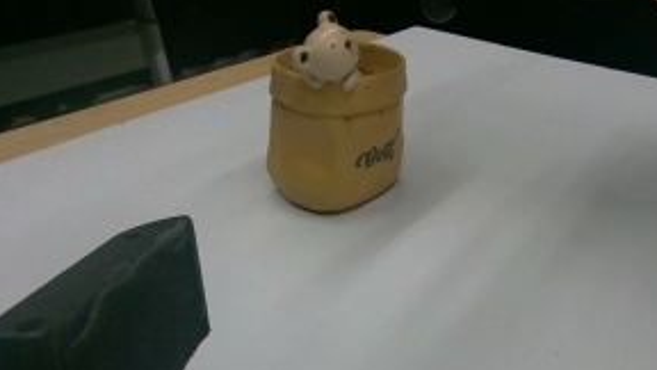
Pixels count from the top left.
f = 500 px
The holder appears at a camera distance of 26.3 centimeters.
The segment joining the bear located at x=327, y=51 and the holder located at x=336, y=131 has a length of 4.3 centimeters.
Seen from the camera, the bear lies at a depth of 23.2 centimeters.
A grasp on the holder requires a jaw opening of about 7.2 centimeters.
